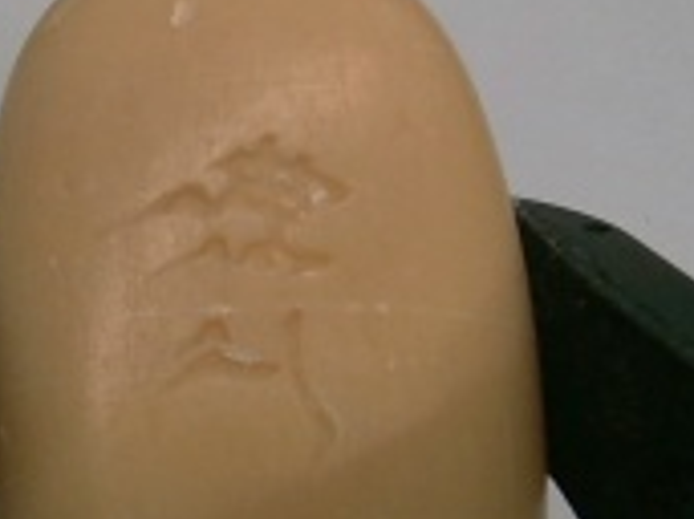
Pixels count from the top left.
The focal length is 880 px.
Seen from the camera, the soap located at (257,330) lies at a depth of 7.4 cm.
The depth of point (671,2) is 29.7 cm.
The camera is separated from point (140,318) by 7.3 cm.
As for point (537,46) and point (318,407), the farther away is point (537,46).
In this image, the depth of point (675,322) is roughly 7.9 cm.
